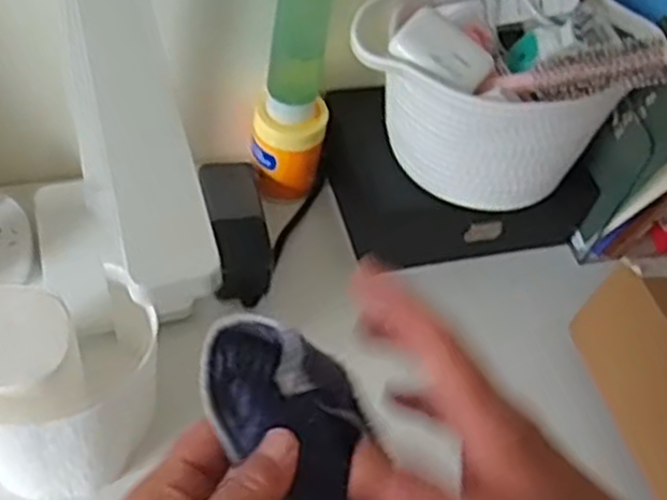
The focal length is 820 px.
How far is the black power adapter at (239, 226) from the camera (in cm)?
78.6
